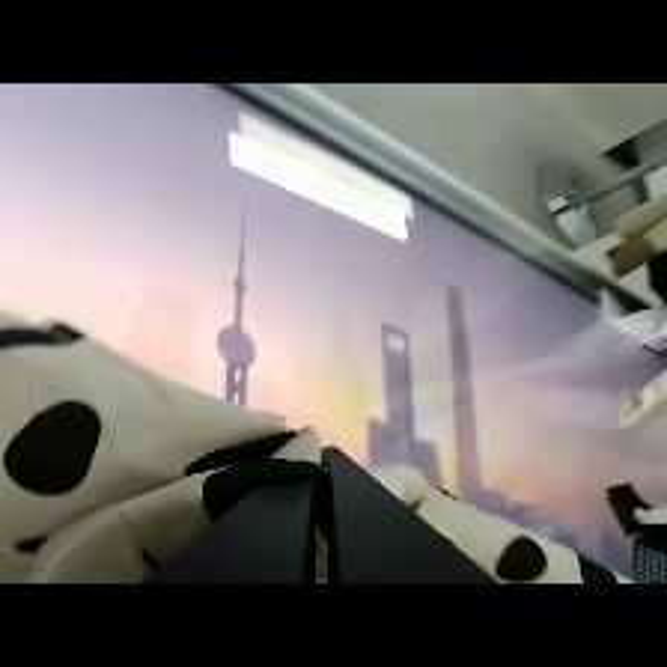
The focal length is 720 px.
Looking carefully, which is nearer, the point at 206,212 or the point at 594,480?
the point at 206,212

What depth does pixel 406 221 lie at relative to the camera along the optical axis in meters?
0.753

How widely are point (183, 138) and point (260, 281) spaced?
131mm

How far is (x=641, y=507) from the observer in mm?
849

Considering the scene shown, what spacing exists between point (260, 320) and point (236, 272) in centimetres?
4.5

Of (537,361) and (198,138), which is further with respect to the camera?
(537,361)

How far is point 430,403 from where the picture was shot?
0.673 metres

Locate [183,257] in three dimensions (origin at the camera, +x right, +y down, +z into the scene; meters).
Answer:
(-0.100, -0.069, 0.556)

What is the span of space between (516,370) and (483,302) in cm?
8.4

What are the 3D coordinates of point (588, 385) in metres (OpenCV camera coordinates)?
(0.344, 0.049, 0.892)

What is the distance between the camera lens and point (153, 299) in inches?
20.48

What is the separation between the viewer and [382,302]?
688 millimetres

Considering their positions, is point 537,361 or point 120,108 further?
point 537,361

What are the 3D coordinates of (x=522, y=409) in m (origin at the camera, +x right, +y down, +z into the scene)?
(0.228, 0.068, 0.774)

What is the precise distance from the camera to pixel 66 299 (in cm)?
47.7

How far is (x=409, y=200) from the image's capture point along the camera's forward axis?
769 millimetres

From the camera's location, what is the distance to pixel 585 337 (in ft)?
3.047

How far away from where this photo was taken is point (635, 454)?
911 millimetres

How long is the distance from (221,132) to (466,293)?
0.326 m

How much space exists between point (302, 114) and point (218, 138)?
12.1 centimetres

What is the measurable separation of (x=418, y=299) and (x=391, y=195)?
0.382 feet
